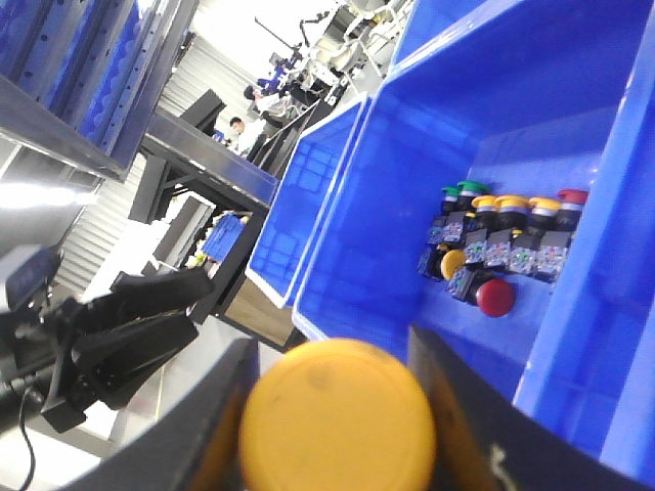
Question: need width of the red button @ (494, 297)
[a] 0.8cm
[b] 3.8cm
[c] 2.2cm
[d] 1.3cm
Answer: b

